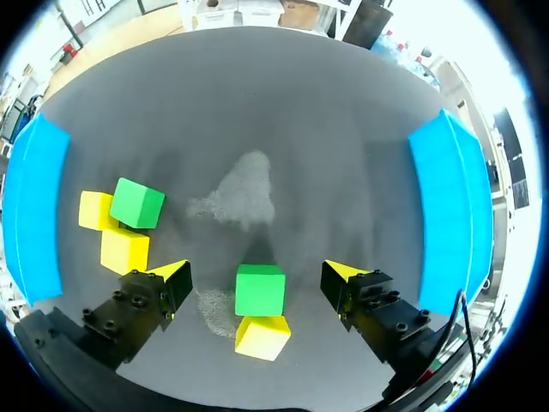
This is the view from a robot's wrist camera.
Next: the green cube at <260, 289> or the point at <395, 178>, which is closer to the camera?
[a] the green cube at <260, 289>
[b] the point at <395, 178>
[a]
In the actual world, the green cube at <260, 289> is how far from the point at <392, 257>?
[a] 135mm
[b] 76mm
[a]
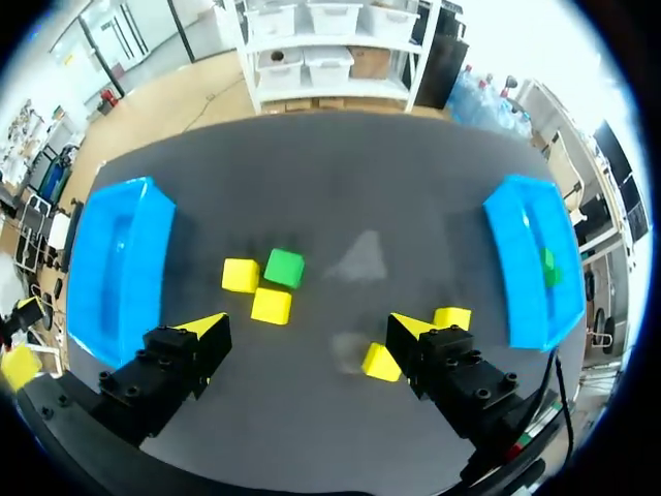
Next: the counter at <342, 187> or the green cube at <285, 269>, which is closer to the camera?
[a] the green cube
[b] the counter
[a]
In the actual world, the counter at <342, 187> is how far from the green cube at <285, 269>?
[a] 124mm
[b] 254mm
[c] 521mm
[a]
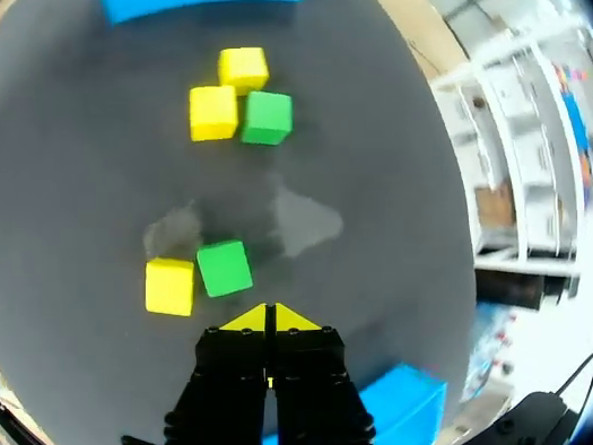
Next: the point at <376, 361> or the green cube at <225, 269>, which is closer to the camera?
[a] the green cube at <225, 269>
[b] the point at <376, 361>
[a]
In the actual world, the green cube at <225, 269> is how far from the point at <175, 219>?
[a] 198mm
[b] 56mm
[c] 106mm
[b]
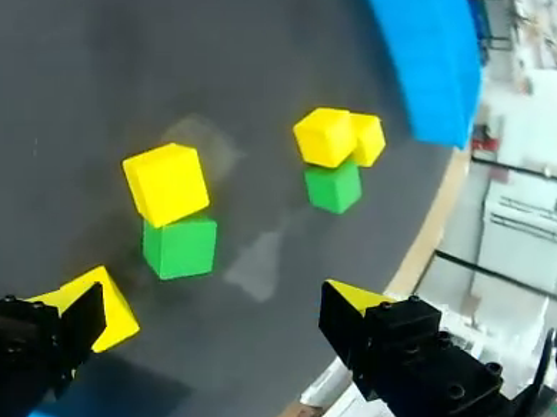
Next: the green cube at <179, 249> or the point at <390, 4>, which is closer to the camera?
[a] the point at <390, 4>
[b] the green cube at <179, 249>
[b]
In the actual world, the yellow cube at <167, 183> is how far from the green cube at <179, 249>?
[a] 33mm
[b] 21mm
[a]
